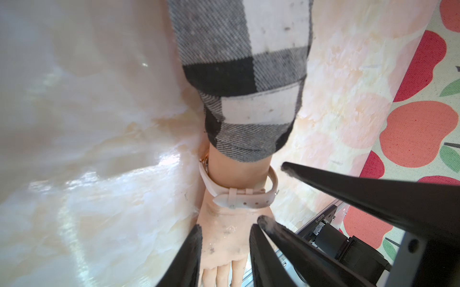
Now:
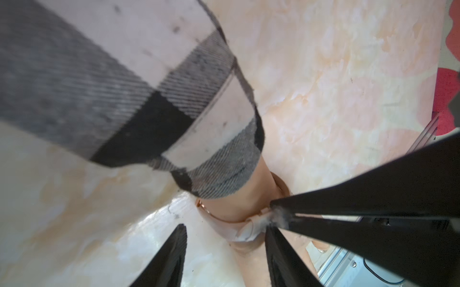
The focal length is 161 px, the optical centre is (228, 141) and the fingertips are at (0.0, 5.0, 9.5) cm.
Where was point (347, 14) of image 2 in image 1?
[350, 86]
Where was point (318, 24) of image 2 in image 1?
[338, 82]
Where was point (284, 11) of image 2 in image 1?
[329, 64]
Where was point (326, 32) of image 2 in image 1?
[338, 90]
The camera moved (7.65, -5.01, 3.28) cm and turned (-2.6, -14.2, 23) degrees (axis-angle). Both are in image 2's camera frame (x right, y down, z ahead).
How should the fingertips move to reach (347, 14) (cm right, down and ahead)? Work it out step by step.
Same point in image 1: (350, 86)
Lens distortion: small, but non-square pixels can throw off triangulation
Depth ≈ 16.9 cm
Right of the camera ≈ 12.6 cm
Down from the camera ≈ -12.5 cm
From the fingertips = (right, down, depth) - fingertips = (12.6, -12.5, 16.9) - (0.0, 5.0, 9.5) = (12.6, -17.5, 7.4) cm
Between the fingers? no
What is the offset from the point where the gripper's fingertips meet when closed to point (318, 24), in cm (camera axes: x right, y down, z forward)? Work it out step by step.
Same point in image 1: (338, 82)
Lens distortion: small
Corrected for the turn = (338, 82) rotated by (2.6, 14.2, -23) degrees = (368, 2)
Disparity in x = 368 - 318 = 50 px
Pixels from centre = 368 - 228 = 140 px
Depth = (focal length · move right - pixels from centre · move ahead) / disparity = (161 · 7.65 - 140 · 3.28) / 50 = (1231.65 - 459.2) / 50 = 772.45 / 50 = 15.4 cm
Right of the camera ≈ 8.7 cm
Down from the camera ≈ -10.5 cm
From the fingertips = (right, down, depth) - fingertips = (8.7, -10.5, 15.4) - (0.0, 5.0, 9.5) = (8.7, -15.5, 5.9) cm
Between the fingers? no
